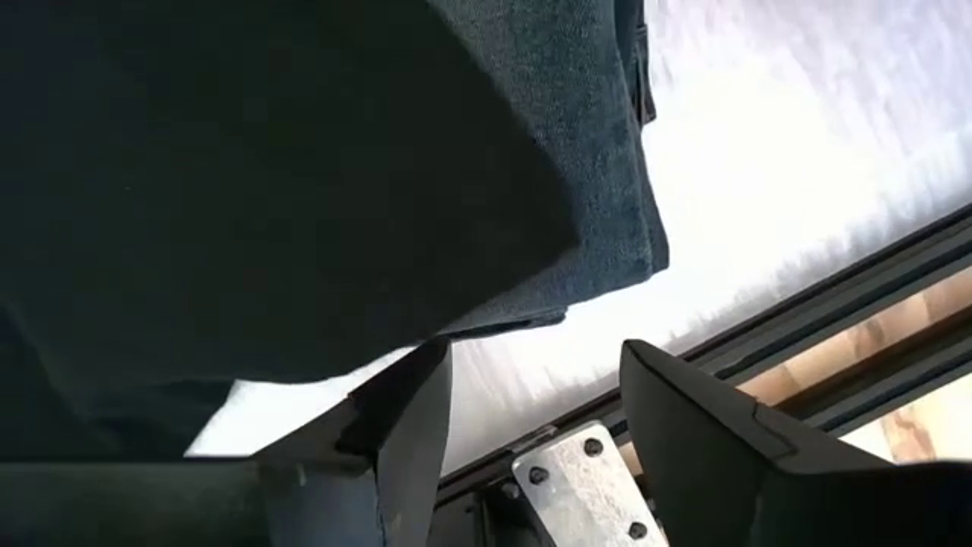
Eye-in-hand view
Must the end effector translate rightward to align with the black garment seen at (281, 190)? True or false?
False
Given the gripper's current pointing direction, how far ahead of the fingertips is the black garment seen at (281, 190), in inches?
2.4 in
